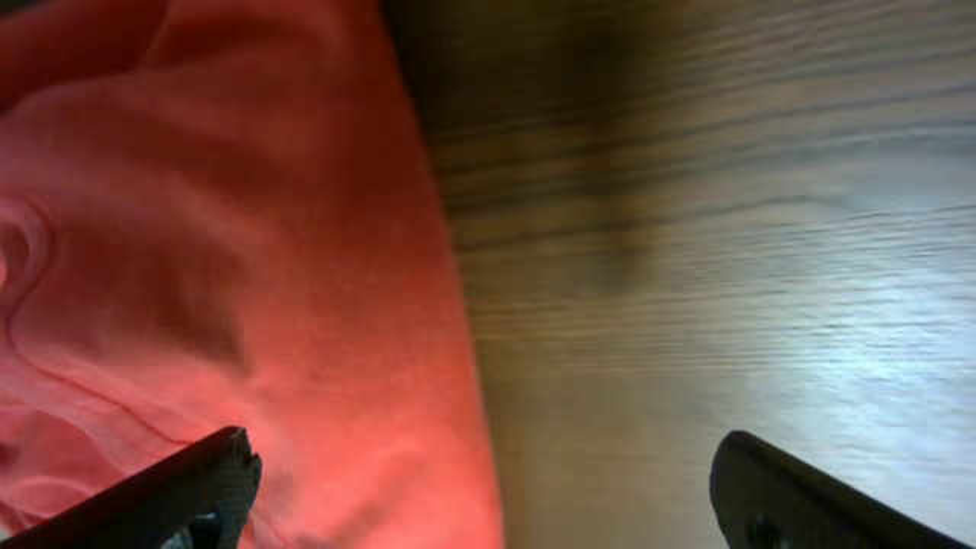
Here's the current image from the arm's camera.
<question>What advance is still needed to bring the fingertips level with the red fabric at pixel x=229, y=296?</question>
<answer>0.059 m</answer>
<question>To grab the red fabric, do I steer left or right?</question>
<answer>left</answer>
<question>The red fabric relative to the end effector axis, up/down, as seen from the wrist camera?</question>
<answer>0.003 m up</answer>
